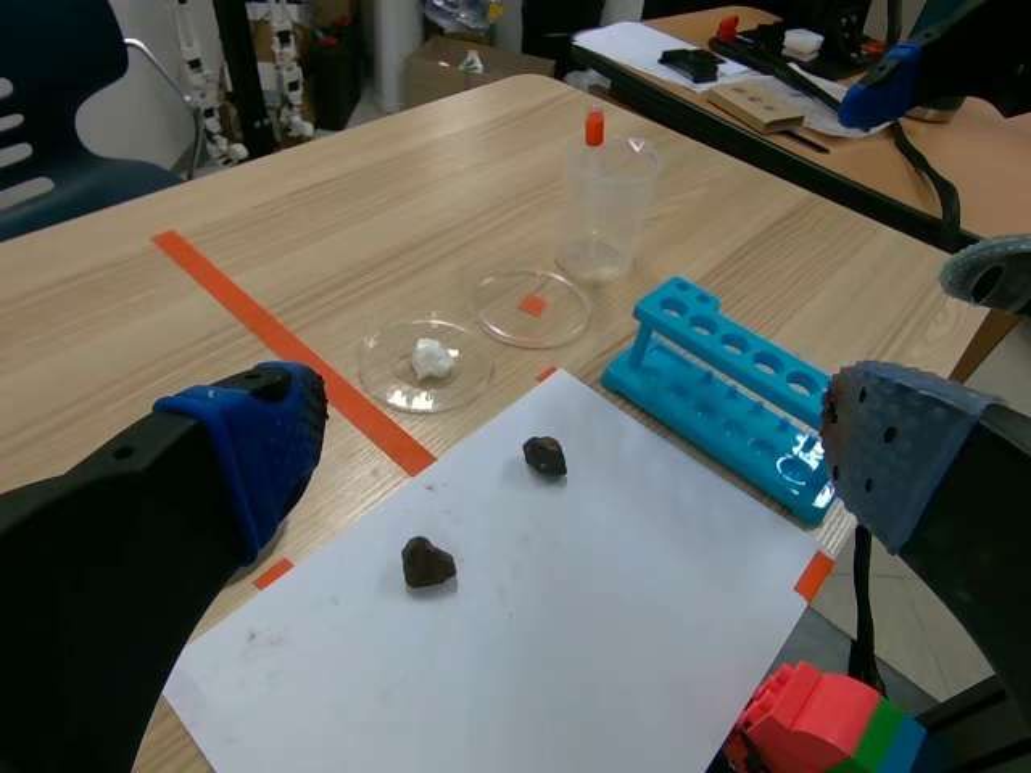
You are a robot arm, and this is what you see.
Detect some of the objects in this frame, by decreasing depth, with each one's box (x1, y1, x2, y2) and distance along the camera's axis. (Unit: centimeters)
1. cardboard box: [404, 37, 554, 108]; 218.4 cm
2. white paper sheet: [573, 23, 752, 92]; 100.7 cm
3. dark blue chair: [0, 0, 201, 242]; 92.7 cm
4. cardboard box: [706, 82, 804, 134]; 84.4 cm
5. clear petri dish: [474, 269, 590, 348]; 49.5 cm
6. clear plastic cup: [557, 137, 662, 283]; 46.2 cm
7. blue test tube rack: [602, 277, 834, 525]; 44.7 cm
8. clear petri dish: [359, 319, 493, 412]; 43.1 cm
9. orange-capped tube: [585, 105, 604, 147]; 41.1 cm
10. dark brown rock: [524, 436, 567, 477]; 37.5 cm
11. white paper sheet: [166, 372, 817, 773]; 33.6 cm
12. dark brown rock: [401, 536, 456, 588]; 31.9 cm
13. red toy block: [738, 662, 822, 747]; 28.8 cm
14. red toy block: [791, 675, 881, 770]; 28.2 cm

